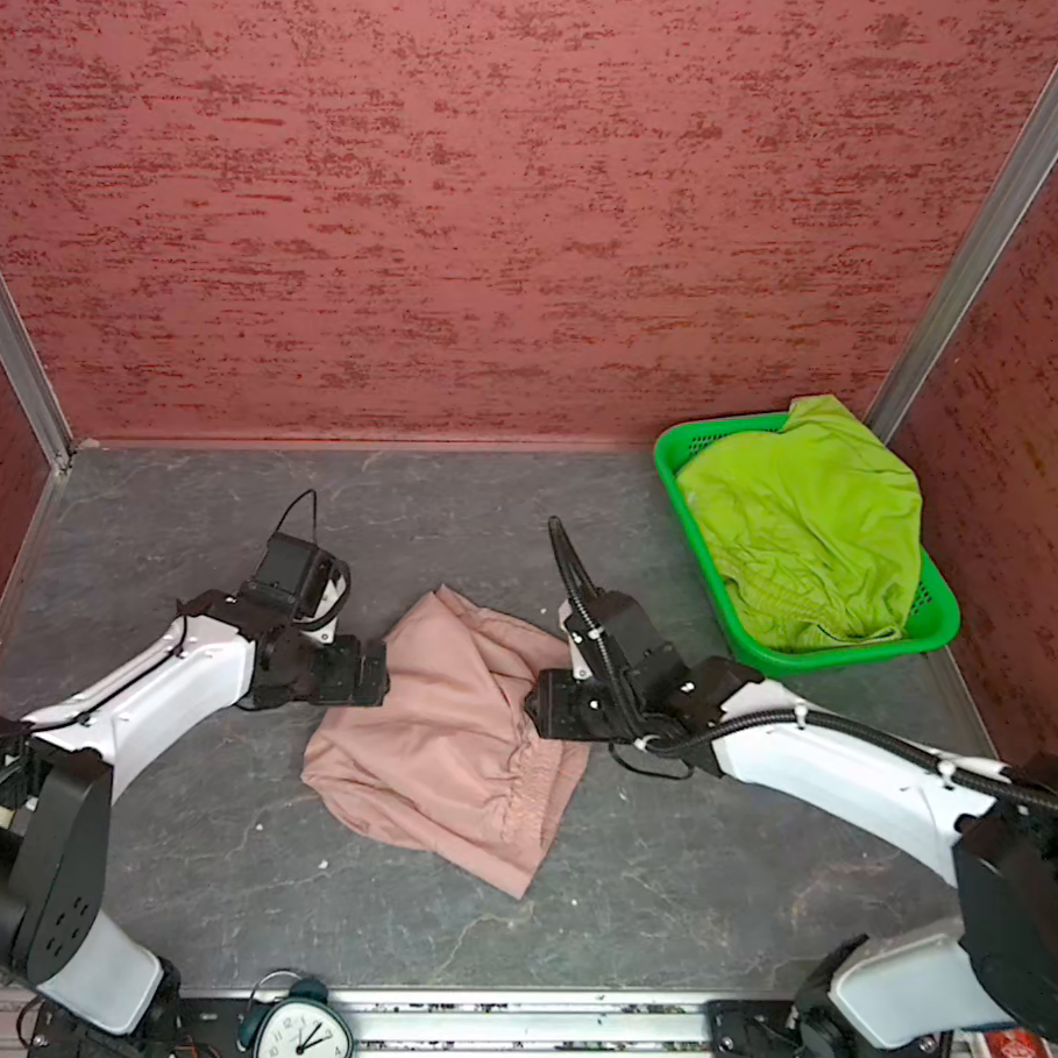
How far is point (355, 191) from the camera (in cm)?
95.4
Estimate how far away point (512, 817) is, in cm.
83.7
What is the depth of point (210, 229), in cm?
99.5
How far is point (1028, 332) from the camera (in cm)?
94.9
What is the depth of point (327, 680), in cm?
81.2
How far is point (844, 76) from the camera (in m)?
0.864
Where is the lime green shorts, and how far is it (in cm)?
(810, 527), 108.9 cm
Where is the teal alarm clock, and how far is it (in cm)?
(300, 1046), 71.7 cm
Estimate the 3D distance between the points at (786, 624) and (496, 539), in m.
0.374
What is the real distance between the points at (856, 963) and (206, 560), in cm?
82.5
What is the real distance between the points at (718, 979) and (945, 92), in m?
0.925
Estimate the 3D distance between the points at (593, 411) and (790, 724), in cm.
71.7
